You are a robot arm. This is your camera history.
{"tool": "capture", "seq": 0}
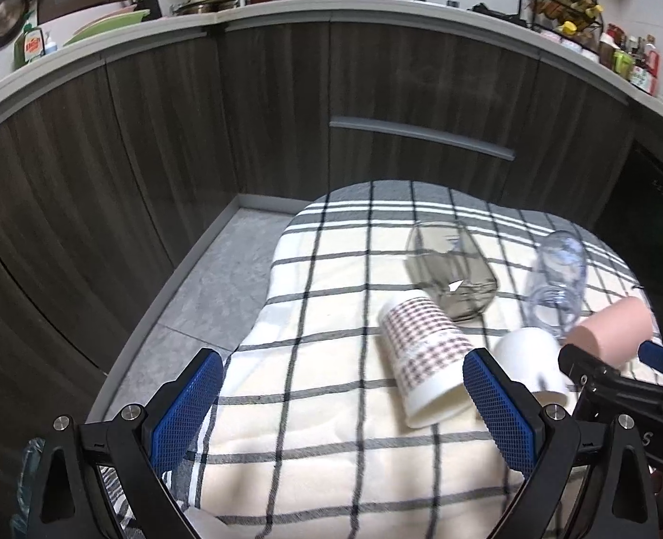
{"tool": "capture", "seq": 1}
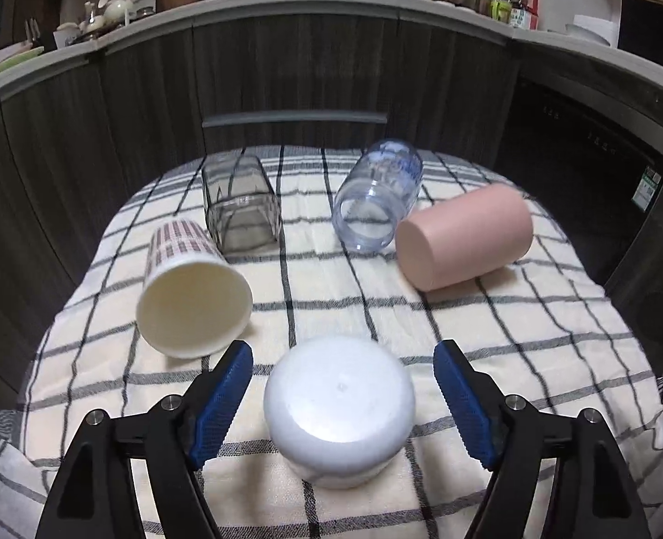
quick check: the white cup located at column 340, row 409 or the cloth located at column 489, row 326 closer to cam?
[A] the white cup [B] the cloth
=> [A] the white cup
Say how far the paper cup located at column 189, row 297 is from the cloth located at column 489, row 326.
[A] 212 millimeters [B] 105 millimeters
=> [A] 212 millimeters
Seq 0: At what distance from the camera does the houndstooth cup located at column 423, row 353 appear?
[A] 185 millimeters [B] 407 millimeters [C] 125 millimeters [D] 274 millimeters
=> [A] 185 millimeters
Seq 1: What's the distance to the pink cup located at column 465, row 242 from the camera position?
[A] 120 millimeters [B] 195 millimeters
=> [B] 195 millimeters
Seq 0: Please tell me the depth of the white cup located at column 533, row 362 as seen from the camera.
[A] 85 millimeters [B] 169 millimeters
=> [B] 169 millimeters
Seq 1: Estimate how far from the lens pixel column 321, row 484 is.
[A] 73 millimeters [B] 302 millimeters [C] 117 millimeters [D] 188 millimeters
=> [C] 117 millimeters
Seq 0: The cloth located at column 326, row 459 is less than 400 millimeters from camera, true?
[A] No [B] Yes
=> [B] Yes
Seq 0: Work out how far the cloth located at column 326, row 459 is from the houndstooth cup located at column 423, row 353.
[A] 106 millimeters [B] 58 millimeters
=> [A] 106 millimeters
